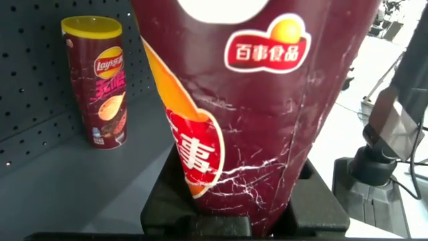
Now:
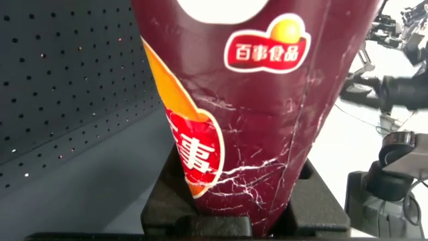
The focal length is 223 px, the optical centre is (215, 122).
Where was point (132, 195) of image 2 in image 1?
[122, 181]
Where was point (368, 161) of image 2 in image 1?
[352, 146]
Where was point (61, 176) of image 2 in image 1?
[47, 163]
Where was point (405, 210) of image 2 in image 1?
[388, 193]
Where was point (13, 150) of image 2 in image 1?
out of view
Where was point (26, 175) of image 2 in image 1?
[7, 164]
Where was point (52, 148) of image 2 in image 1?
[36, 133]
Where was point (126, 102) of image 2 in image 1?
hidden
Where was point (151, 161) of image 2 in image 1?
[141, 148]
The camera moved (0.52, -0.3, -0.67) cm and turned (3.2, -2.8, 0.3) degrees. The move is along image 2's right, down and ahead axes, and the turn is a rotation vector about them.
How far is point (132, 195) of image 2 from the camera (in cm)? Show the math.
In image 1: (122, 181)
Lens distortion: small
With the camera's turn undone = (122, 181) rotated by (-3.2, 2.8, -0.3) degrees = (133, 194)
Disparity in x = 133 - 132 = 1 px, too small to triangulate
Estimated depth ~ 35.0 cm
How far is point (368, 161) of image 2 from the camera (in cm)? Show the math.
In image 1: (352, 146)
Lens distortion: small
With the camera's turn undone = (352, 146) rotated by (-3.2, 2.8, -0.3) degrees = (369, 159)
Disparity in y = 159 - 161 = -2 px, too small to triangulate
Estimated depth ~ 54.8 cm
